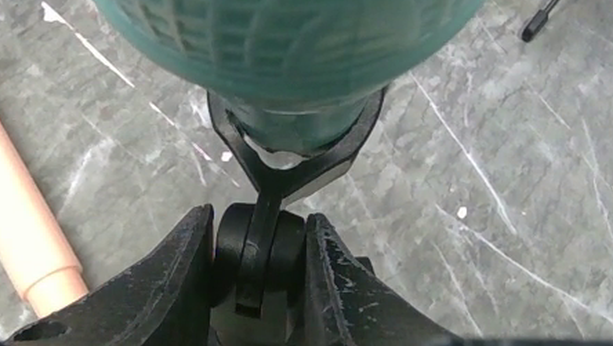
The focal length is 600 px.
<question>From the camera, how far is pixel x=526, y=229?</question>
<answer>35.5 centimetres.</answer>
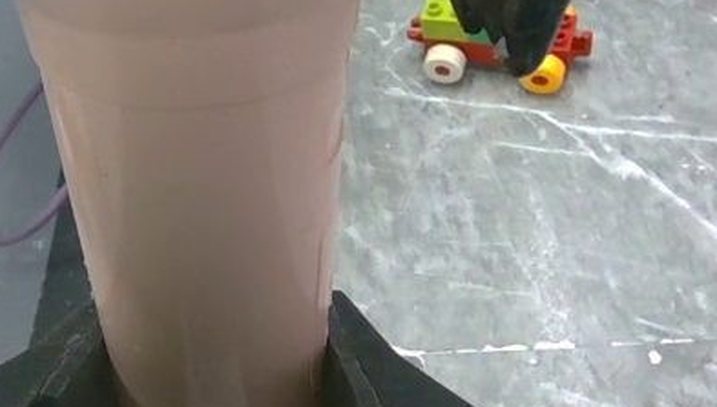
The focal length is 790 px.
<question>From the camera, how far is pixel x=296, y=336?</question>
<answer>10.6 centimetres.</answer>
